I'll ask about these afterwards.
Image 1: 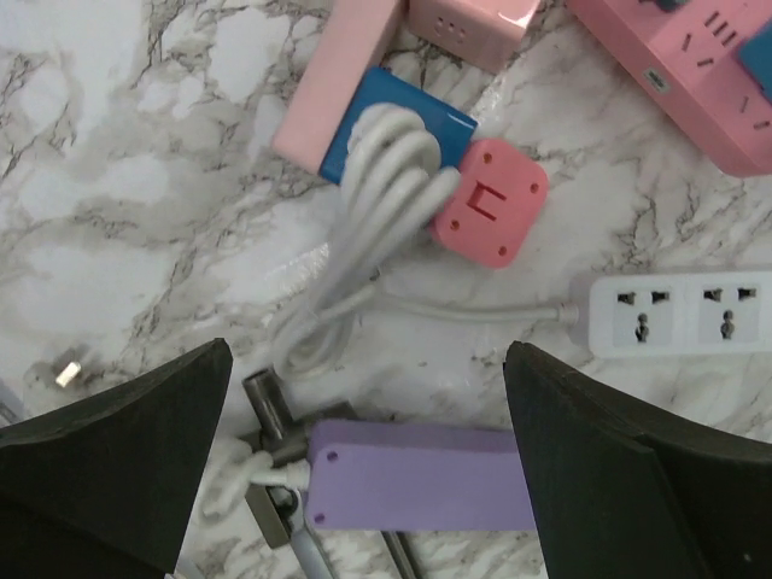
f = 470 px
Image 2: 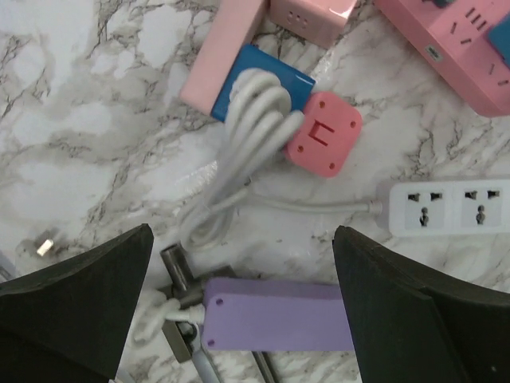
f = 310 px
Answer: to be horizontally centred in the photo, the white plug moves left.
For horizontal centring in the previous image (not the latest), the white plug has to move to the left.
